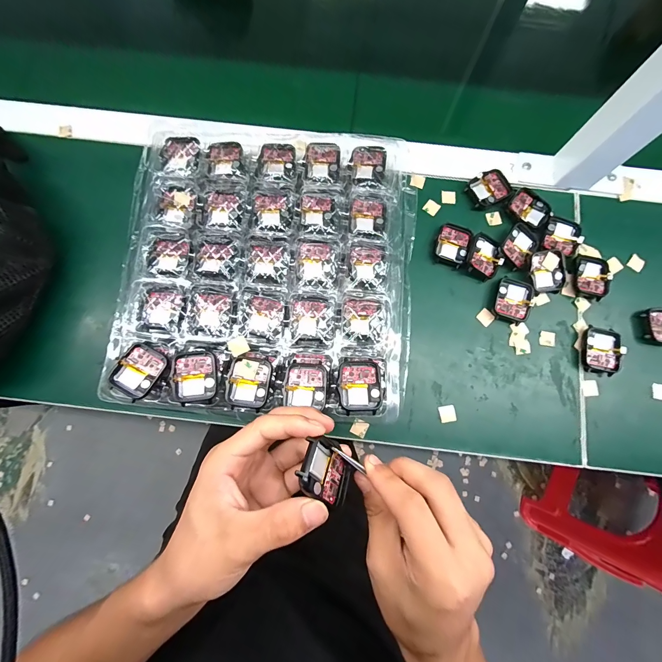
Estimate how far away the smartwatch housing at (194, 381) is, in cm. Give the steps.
Opposite edges: (195, 352), (194, 403)
Actual span ≈ 4.5 cm
Span in pixels = √((195 - 194)² + (403 - 352)²) = 51 px
Focal length ≈ 310 px
Distance from the camera = focal length × actual span / span in pixels = 310 × 4.5 / 51 = 27.4 cm
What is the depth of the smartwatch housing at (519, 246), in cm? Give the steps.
Opposite edges: (530, 229), (509, 262)
Actual span ≈ 4.3 cm
Span in pixels = √((530 - 509)² + (262 - 229)²) = 39 px
Distance from the camera = focal length × actual span / span in pixels = 310 × 4.3 / 39 = 34.2 cm
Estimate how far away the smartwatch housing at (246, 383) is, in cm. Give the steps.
Opposite edges: (249, 357), (249, 408)
Actual span ≈ 4.6 cm
Span in pixels = 408 - 357 = 51 px
Distance from the camera = focal length × actual span / span in pixels = 310 × 4.6 / 51 = 28.0 cm
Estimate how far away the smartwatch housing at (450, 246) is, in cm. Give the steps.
Opposite edges: (458, 226), (446, 264)
Actual span ≈ 4.4 cm
Span in pixels = √((458 - 446)² + (264 - 226)²) = 40 px
Distance from the camera = focal length × actual span / span in pixels = 310 × 4.4 / 40 = 34.1 cm
